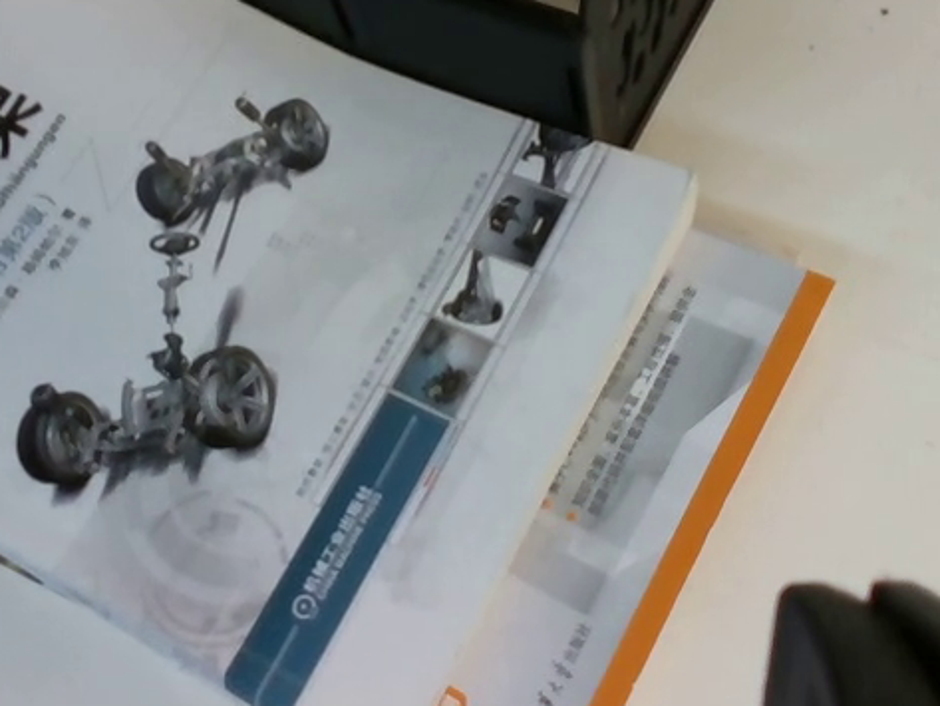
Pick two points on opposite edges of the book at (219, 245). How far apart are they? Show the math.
True span ≈ 18.5 cm
Edge pixels: (43, 584), (323, 46)
Span in the image = √((323 − 43)² + (584 − 46)²) = 607 px
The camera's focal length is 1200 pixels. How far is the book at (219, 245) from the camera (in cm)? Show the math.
Distance from the camera = focal length × true span ÷ span in the image = 1200 × 18.5 ÷ 607 = 36.6 cm
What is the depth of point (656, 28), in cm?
39.7
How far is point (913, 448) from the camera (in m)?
0.357
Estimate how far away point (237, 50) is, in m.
0.385
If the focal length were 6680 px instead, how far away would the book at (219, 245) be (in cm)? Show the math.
Distance from the camera = focal length × true span ÷ span in the image = 6680 × 18.5 ÷ 607 = 203.6 cm
